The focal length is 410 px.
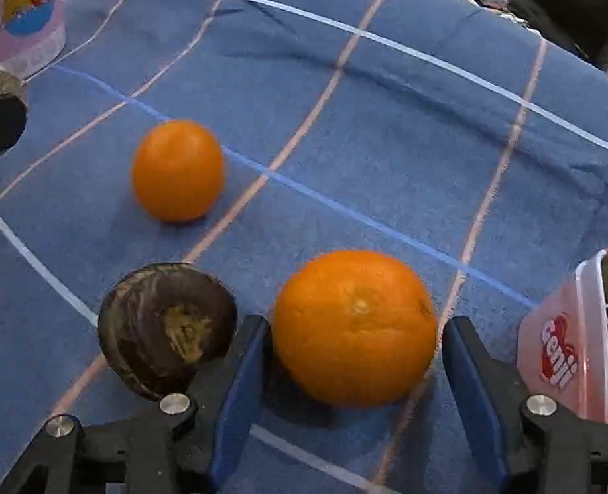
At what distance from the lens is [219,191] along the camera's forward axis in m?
0.149

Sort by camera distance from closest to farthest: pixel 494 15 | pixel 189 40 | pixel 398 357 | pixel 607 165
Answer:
pixel 398 357 → pixel 607 165 → pixel 494 15 → pixel 189 40

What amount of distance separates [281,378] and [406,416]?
0.041 meters

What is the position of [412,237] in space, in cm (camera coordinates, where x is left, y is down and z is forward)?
(-4.4, -0.4, 16.1)

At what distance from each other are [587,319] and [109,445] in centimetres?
12.8

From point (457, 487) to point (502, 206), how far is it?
0.400 feet

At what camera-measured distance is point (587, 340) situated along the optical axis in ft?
0.311

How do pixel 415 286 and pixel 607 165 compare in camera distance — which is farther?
pixel 607 165

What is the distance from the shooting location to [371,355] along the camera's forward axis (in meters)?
0.097

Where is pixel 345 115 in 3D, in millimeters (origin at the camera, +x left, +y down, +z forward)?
(-19, -63, 186)

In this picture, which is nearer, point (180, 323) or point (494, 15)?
point (180, 323)

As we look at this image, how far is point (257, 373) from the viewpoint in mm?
102

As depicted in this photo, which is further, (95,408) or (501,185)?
(501,185)

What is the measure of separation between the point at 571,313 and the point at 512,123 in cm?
10.0

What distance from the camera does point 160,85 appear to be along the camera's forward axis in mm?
197

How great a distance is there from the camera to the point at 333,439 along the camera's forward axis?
0.112 meters

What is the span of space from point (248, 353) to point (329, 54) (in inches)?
6.10

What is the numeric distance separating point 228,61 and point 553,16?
164.7cm

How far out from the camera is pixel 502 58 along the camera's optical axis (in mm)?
169

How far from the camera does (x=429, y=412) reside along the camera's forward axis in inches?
4.69

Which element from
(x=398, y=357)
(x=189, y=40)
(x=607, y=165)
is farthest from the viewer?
(x=189, y=40)

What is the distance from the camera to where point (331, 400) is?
0.340ft

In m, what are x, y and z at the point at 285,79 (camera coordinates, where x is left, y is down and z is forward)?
(0.011, -0.084, 0.194)
